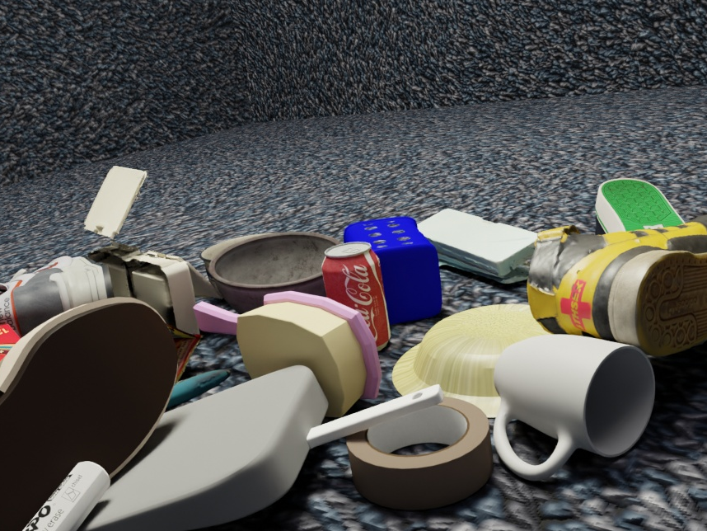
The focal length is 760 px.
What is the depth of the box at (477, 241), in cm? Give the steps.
Edge pixels: (417, 225), (531, 257)
True size across the view ≈ 13.9 cm
Apparent size = √((531 - 417)² + (257 - 225)²) = 118 px
Distance from the camera = focal length · true size / apparent size = 760 · 13.9 / 118 = 89.5 cm
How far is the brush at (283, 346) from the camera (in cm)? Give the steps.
Edge pixels: (195, 304), (377, 394)
True size across the view ≈ 17.3 cm
Apparent size = √((377 - 195)² + (394 - 304)²) = 203 px
Distance from the camera = focal length · true size / apparent size = 760 · 17.3 / 203 = 64.8 cm
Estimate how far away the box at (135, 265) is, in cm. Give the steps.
Edge pixels: (106, 176), (198, 335)
True size across the view ≈ 19.6 cm
Apparent size = √((198 - 106)² + (335 - 176)²) = 184 px
Distance from the camera = focal length · true size / apparent size = 760 · 19.6 / 184 = 81.0 cm
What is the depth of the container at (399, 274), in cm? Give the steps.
Edge pixels: (374, 219), (429, 318)
True size across the view ≈ 12.0 cm
Apparent size = √((429 - 374)² + (318 - 219)²) = 113 px
Distance from the camera = focal length · true size / apparent size = 760 · 12.0 / 113 = 80.7 cm
